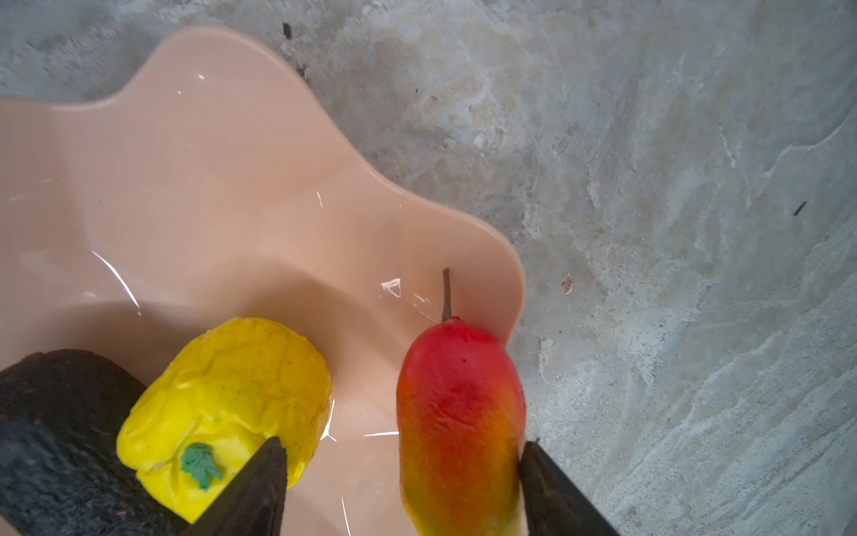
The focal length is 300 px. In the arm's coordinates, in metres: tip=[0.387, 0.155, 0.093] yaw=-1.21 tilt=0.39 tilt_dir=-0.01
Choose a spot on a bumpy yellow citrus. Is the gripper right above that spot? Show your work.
Bumpy yellow citrus: at (233, 394)
Spot straight below the gripper: (412, 454)
Offset right in the picture ~ -0.060 m
Offset up in the picture ~ 0.013 m
Picture right, in the arm's axes = (cos(yaw), sin(yaw)) = (cos(-1.21), sin(-1.21)) = (0.353, -0.936)
Picture up, in the arm's axes = (-sin(yaw), cos(yaw)) = (0.936, 0.353)
Move = offset right * picture right + offset up * picture up = -0.060 * (0.353, -0.936) + 0.013 * (0.936, 0.353) = (-0.009, 0.061) m
Target = tip + move = (0.387, 0.155) + (-0.009, 0.061) = (0.378, 0.216) m
Length of the move = sqrt((-0.009)**2 + 0.061**2) = 0.062 m
Lined up (within 0.02 m)? 0.062 >= 0.02, so no
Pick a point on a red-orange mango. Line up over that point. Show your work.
Red-orange mango: at (458, 418)
Spot straight below the gripper: (412, 454)
Offset right in the picture ~ 0.012 m
Offset up in the picture ~ 0.014 m
Picture right, in the arm's axes = (cos(yaw), sin(yaw)) = (cos(-1.21), sin(-1.21)) = (0.353, -0.936)
Picture up, in the arm's axes = (-sin(yaw), cos(yaw)) = (0.936, 0.353)
Move = offset right * picture right + offset up * picture up = 0.012 * (0.353, -0.936) + 0.014 * (0.936, 0.353) = (0.017, -0.006) m
Target = tip + move = (0.387, 0.155) + (0.017, -0.006) = (0.404, 0.149) m
Length of the move = sqrt(0.017**2 + (-0.006)**2) = 0.018 m
Lined up before moving (within 0.02 m)? 0.018 < 0.02, so yes
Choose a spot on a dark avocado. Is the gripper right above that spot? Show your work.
Dark avocado: at (61, 441)
Spot straight below the gripper: (412, 454)
Offset right in the picture ~ -0.121 m
Offset up in the picture ~ -0.003 m
Picture right, in the arm's axes = (cos(yaw), sin(yaw)) = (cos(-1.21), sin(-1.21)) = (0.353, -0.936)
Picture up, in the arm's axes = (-sin(yaw), cos(yaw)) = (0.936, 0.353)
Move = offset right * picture right + offset up * picture up = -0.121 * (0.353, -0.936) + (-0.003) * (0.936, 0.353) = (-0.046, 0.112) m
Target = tip + move = (0.387, 0.155) + (-0.046, 0.112) = (0.341, 0.267) m
Length of the move = sqrt((-0.046)**2 + 0.112**2) = 0.121 m
Lined up (within 0.02 m)? 0.121 >= 0.02, so no
